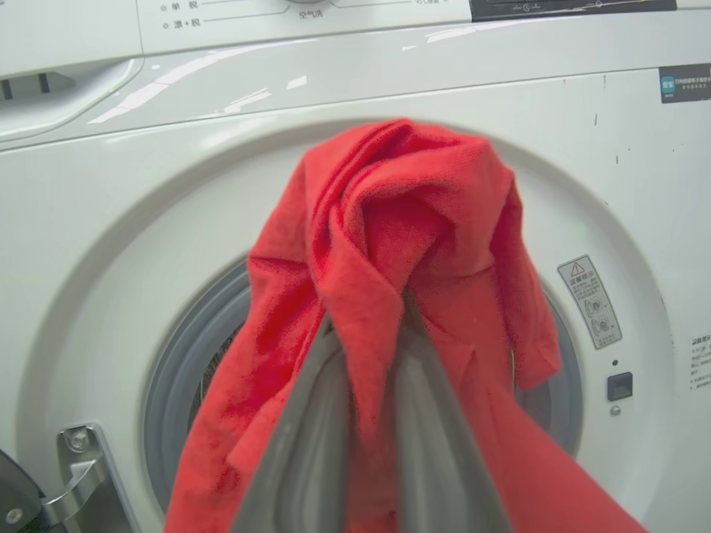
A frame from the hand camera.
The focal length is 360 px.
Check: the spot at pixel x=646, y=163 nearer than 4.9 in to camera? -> nope
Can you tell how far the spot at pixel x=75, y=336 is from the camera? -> 254 mm
